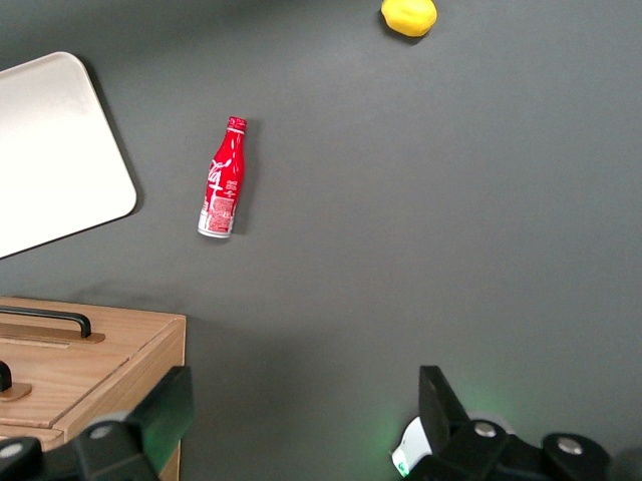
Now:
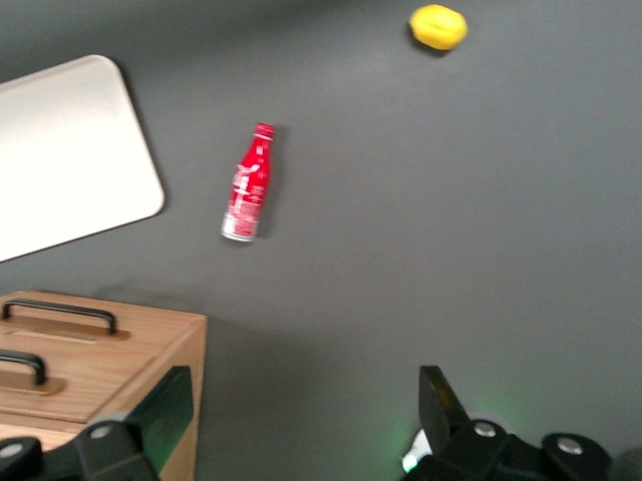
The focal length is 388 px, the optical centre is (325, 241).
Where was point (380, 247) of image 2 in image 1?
[360, 238]
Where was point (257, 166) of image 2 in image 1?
[230, 161]
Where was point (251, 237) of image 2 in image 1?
[227, 234]
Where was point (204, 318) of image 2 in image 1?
[183, 318]
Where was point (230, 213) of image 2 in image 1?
[205, 210]
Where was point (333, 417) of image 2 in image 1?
[320, 414]
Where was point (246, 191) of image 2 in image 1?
[220, 187]
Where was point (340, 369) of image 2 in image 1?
[325, 364]
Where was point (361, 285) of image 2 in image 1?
[342, 278]
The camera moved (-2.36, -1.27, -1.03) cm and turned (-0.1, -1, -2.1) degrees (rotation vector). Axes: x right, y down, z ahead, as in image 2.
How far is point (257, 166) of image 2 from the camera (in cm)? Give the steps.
In image 1: (230, 161)
Lens distortion: small
With the camera's turn undone = (230, 161) rotated by (0.1, 1, 2.1) degrees = (240, 157)
Shift in x = 240 − 257 = -17 px
Pixels from centre = 240 − 325 = -85 px
Depth = (focal length × move right − pixels from centre × move ahead) / shift = (388 × (-2.36) − (-85) × (-1.03)) / (-17) = (-915.68 − 87.55) / (-17) = -1003.23 / (-17) = 59.0 cm
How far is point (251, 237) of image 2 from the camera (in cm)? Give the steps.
In image 1: (227, 234)
Lens distortion: small
With the camera's turn undone = (227, 234) rotated by (0.1, 1, 2.1) degrees = (235, 230)
Shift in x = 235 − 251 = -16 px
Pixels from centre = 235 − 325 = -90 px
Depth = (focal length × move right − pixels from centre × move ahead) / shift = (388 × (-2.36) − (-90) × (-1.03)) / (-16) = (-915.68 − 92.7) / (-16) = -1008.38 / (-16) = 63.0 cm
